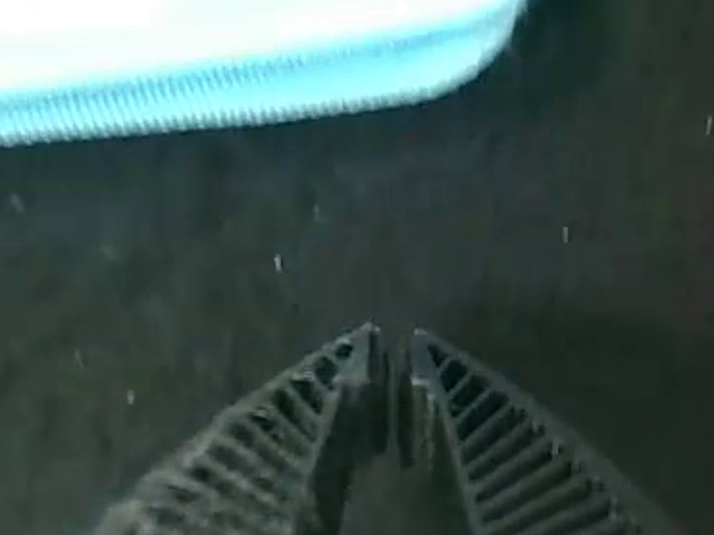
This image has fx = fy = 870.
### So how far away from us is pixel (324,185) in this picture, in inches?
about 5.9 in

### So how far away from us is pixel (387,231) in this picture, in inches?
about 5.8 in

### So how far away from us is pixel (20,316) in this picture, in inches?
about 6.1 in

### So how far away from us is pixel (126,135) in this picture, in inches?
about 6.1 in

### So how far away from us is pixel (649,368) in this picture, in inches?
about 5.5 in

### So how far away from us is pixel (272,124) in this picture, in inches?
about 6.0 in

